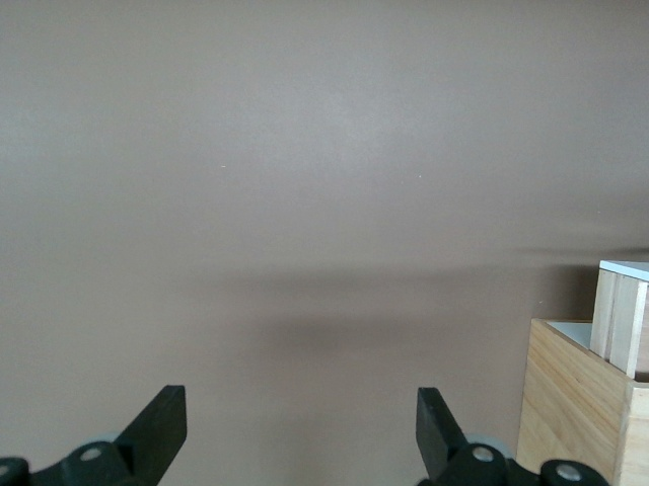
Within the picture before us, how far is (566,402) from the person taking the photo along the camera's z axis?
1.592 feet

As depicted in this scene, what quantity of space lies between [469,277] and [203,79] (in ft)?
1.54

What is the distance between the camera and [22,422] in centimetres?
63.0

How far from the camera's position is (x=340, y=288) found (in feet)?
1.91

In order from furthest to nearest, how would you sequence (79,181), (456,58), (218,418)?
(218,418), (79,181), (456,58)

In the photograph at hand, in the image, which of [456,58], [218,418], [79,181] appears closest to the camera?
[456,58]

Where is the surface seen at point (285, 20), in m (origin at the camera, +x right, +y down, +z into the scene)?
(-0.056, -0.303, 0.521)

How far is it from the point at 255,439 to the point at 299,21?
62.5 centimetres

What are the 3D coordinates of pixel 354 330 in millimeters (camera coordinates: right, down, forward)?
(40, 126, 593)

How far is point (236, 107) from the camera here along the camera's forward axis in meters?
0.54

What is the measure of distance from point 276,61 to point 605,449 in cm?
60.1

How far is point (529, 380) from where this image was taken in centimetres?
58.2

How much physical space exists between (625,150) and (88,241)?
77.9 cm

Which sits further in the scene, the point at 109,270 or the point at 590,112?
the point at 109,270

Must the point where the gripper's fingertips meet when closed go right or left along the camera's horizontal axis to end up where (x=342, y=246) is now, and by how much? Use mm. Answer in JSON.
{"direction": "right", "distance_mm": 31}

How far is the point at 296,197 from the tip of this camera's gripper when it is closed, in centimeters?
42.1

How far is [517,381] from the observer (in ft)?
1.97

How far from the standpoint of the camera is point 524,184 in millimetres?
551

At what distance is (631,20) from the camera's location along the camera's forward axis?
1.683 ft

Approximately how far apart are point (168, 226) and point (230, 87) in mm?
216

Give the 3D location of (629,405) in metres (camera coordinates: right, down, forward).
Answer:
(0.293, 0.154, 0.379)

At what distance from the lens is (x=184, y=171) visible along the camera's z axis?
1.835 feet

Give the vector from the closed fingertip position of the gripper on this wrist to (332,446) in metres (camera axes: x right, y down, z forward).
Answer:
(0.017, 0.256, 0.462)

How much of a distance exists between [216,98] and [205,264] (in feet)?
0.78

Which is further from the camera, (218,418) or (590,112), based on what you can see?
(218,418)

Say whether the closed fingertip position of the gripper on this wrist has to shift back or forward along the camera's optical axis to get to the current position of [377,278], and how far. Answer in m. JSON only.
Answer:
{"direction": "forward", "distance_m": 0.414}
